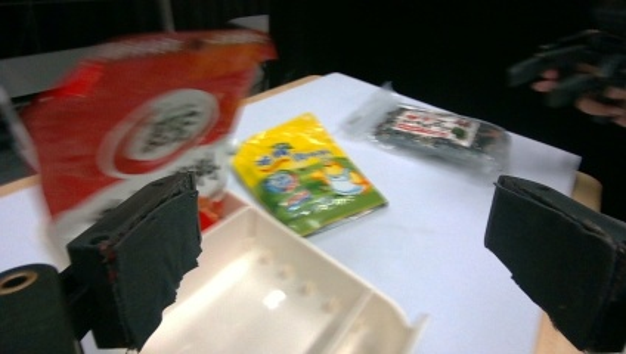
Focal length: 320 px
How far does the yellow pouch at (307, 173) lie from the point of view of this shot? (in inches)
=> 15.4
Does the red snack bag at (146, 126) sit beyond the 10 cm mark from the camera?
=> Yes
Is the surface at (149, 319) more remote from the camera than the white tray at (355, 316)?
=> No
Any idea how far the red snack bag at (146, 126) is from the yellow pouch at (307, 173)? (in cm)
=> 22.3
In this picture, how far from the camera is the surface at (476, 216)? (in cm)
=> 39.0
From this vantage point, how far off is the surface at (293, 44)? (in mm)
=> 1565
